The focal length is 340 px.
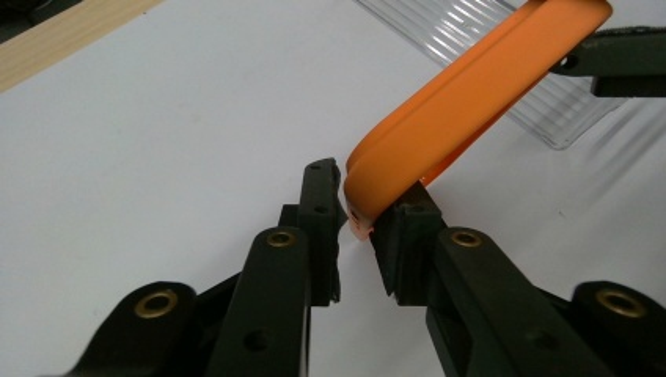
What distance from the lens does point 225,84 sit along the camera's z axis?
288mm

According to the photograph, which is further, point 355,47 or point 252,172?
point 355,47

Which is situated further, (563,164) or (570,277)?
(563,164)

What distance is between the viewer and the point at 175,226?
0.787 feet

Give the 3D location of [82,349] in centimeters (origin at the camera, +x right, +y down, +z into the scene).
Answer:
(-15.7, 10.1, 21.2)

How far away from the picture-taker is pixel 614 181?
23.4 centimetres

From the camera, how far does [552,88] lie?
0.264 m

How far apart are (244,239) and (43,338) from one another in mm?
139

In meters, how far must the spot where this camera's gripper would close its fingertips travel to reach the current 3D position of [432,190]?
0.141

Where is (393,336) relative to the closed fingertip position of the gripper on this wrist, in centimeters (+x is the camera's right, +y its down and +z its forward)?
(2.6, 8.7, 9.2)

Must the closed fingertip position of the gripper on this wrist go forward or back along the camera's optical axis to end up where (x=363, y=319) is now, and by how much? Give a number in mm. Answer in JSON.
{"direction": "forward", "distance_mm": 97}

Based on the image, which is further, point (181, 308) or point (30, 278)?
point (30, 278)

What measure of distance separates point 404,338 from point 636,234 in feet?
0.545

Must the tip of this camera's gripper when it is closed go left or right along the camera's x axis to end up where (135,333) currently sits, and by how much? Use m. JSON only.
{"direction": "left", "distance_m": 0.041}

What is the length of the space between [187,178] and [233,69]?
0.105 metres

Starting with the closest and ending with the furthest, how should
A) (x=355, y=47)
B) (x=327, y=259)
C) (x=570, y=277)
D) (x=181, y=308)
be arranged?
(x=181, y=308)
(x=327, y=259)
(x=570, y=277)
(x=355, y=47)

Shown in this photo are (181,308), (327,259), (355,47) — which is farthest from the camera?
(355,47)

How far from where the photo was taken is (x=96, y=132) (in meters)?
0.276

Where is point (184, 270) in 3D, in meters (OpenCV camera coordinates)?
(-0.099, 0.055, 0.227)

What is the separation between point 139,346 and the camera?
0.168 ft

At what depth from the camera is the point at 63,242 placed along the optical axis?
240mm

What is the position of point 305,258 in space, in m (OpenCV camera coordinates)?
(-0.006, 0.014, 0.069)

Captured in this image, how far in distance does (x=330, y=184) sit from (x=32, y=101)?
0.335 meters

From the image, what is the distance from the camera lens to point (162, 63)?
0.990 feet

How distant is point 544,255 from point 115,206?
29.9 centimetres

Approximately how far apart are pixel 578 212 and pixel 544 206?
0.022 meters

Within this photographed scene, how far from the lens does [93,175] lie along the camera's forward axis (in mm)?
261
